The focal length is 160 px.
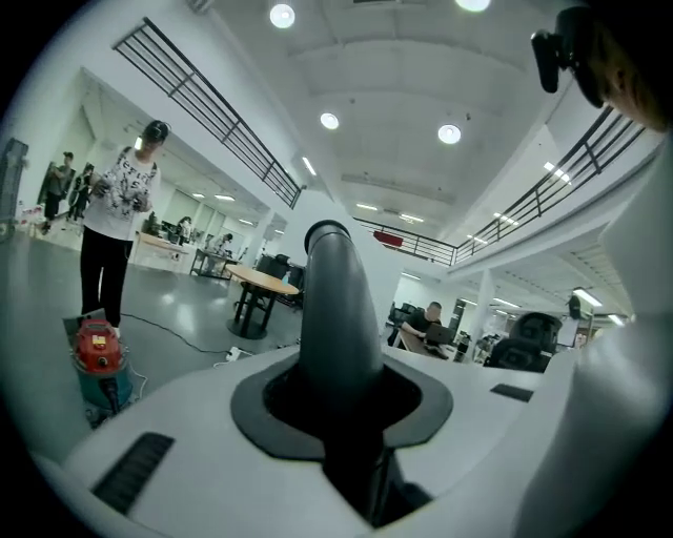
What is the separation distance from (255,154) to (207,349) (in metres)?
4.31

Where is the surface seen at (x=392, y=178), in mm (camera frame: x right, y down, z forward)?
(2376, -3697, 6018)

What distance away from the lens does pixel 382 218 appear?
29.851 feet

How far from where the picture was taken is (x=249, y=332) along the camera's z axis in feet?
6.11

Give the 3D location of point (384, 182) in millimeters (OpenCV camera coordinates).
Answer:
(2145, -3733, 6490)

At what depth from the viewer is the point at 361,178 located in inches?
268.08

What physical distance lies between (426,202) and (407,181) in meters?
1.49

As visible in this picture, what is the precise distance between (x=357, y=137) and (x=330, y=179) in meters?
2.82

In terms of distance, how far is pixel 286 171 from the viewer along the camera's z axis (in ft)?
16.31

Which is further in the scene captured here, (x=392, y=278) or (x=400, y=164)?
(x=400, y=164)

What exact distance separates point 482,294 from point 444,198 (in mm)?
4853

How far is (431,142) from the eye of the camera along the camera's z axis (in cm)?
362.1

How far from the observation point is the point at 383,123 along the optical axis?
3.68 m

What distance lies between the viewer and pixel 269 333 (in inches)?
82.61

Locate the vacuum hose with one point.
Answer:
(333,305)

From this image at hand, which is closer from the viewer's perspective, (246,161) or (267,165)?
(246,161)

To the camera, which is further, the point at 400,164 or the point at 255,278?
the point at 400,164

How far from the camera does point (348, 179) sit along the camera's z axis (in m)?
7.19
